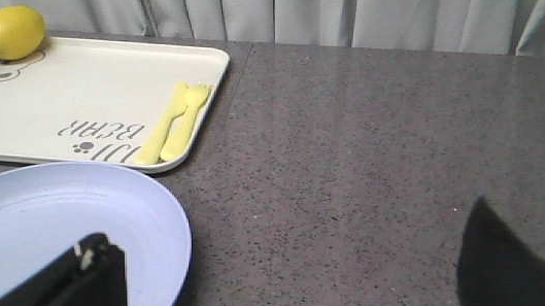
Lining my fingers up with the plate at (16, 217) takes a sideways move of 8.7in left.
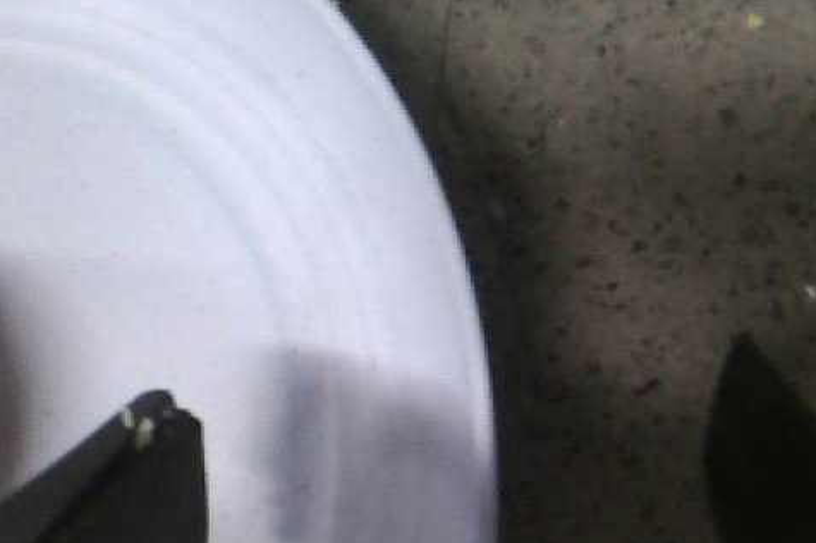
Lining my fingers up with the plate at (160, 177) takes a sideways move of 2.2in left.
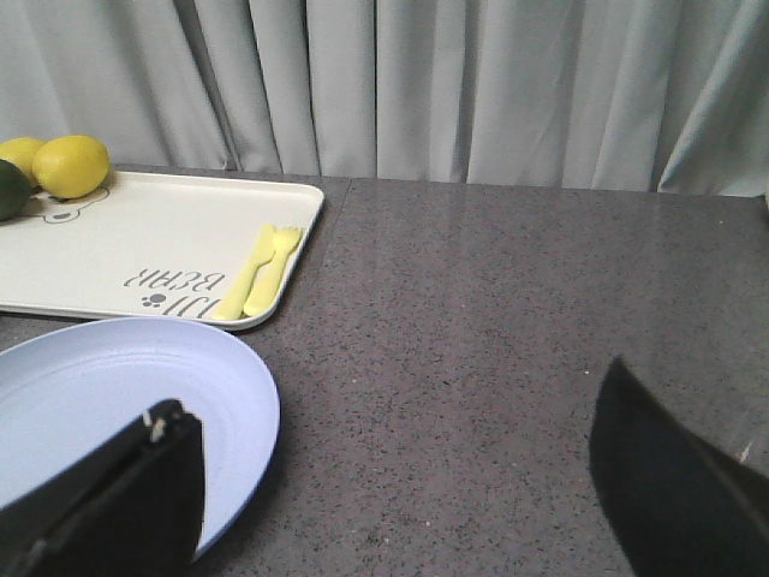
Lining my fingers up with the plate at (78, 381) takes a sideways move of 8.6in left.
